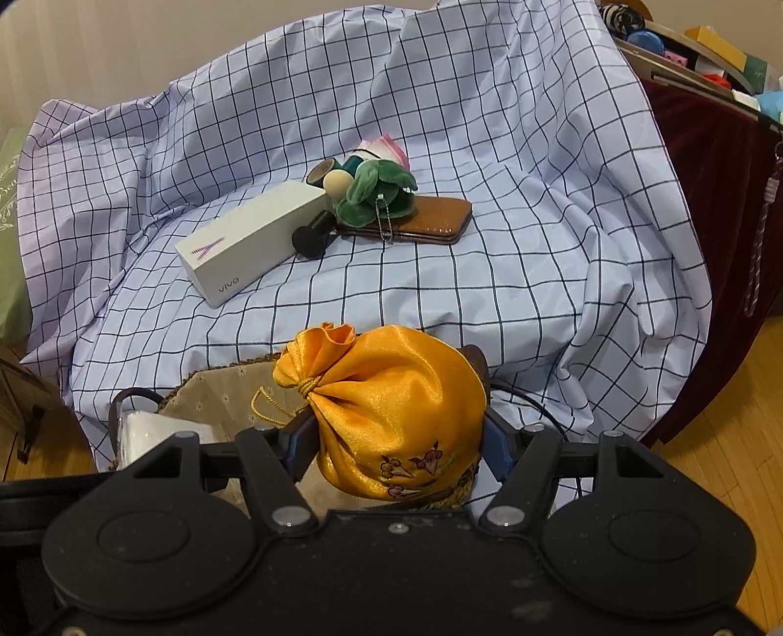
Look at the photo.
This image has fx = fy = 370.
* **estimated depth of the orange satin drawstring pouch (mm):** 111
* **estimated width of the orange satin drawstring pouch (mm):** 61
